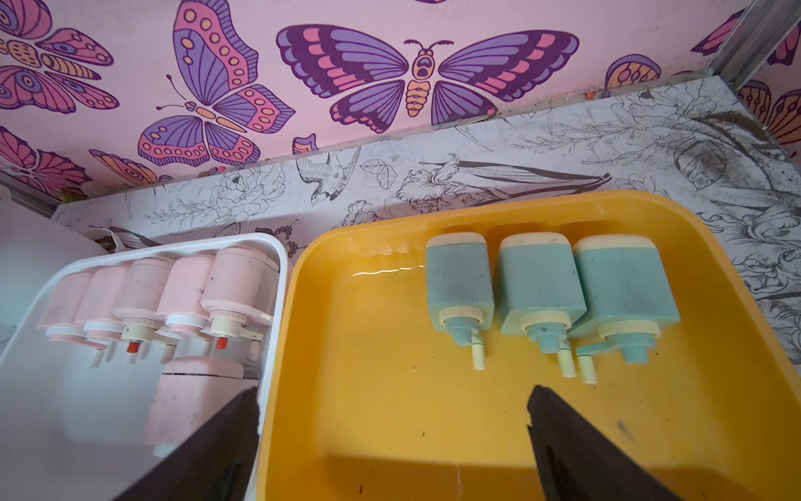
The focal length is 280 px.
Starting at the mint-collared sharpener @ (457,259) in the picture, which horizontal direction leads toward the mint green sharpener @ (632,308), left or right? right
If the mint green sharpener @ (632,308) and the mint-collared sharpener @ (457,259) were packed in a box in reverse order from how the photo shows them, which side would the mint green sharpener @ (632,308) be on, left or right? left
